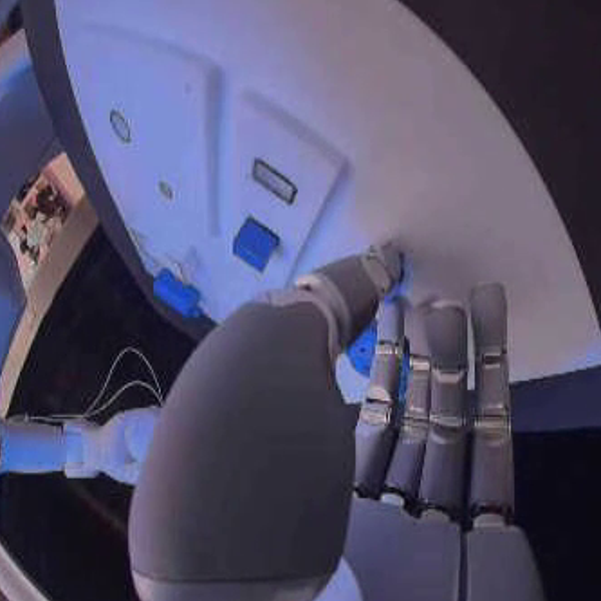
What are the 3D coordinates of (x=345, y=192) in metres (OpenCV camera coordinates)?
(0.021, -0.042, 0.112)

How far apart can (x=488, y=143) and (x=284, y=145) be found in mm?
81

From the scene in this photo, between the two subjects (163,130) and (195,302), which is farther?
(195,302)

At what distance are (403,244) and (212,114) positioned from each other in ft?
0.355

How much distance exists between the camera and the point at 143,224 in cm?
21.3

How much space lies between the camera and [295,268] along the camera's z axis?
170 mm

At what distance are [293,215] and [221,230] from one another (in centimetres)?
7.9

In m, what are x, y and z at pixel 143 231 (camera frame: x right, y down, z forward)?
(-0.158, -0.060, 0.219)

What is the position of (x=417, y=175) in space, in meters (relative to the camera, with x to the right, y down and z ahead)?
(0.047, -0.043, 0.090)

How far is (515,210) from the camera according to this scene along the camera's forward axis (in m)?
0.073

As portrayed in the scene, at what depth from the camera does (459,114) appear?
0.066 m

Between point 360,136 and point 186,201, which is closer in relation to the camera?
point 360,136

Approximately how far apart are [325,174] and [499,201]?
0.241 feet

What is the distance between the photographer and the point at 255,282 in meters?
0.210

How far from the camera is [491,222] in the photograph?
83 millimetres

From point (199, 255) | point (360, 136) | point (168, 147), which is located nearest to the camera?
point (360, 136)

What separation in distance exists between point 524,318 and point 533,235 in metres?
0.046

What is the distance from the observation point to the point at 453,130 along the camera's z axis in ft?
0.232

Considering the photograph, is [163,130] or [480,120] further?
[163,130]

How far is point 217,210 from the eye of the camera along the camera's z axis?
0.166 metres

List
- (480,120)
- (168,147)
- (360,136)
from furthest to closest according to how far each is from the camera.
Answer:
1. (168,147)
2. (360,136)
3. (480,120)

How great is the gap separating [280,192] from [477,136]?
0.089 meters

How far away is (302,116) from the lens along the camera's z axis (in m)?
0.095
